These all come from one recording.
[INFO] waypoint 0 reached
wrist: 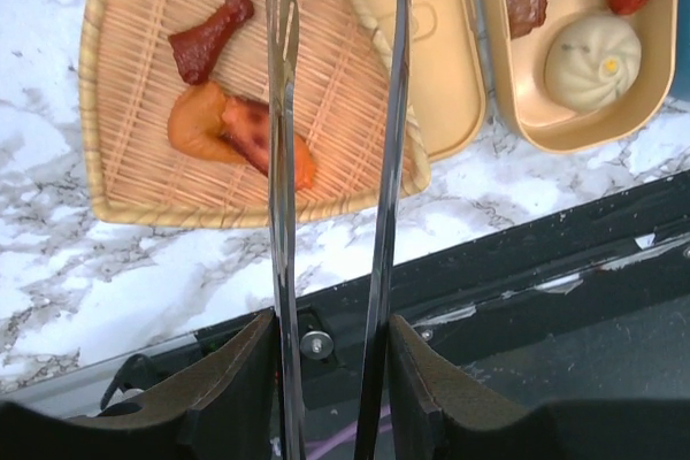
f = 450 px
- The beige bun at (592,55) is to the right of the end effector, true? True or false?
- true
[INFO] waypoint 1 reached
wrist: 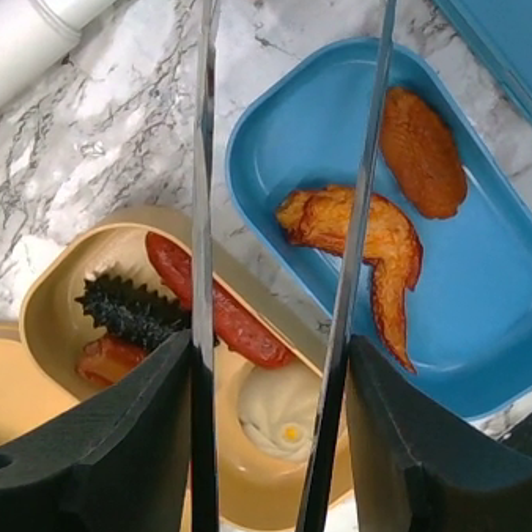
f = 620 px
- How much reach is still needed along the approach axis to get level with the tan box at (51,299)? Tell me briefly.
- 10.6 cm or so.
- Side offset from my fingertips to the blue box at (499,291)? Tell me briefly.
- Should be 11.2 cm to the right.
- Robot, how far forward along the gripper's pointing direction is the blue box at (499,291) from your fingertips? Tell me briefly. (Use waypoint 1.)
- Approx. 11.6 cm.
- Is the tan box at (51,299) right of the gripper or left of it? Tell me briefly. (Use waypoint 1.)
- I'm going with left.
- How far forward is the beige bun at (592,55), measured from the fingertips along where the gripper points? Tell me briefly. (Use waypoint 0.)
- I'd say 19.9 cm.
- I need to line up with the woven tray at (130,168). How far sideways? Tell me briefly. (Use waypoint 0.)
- 14.5 cm to the left.
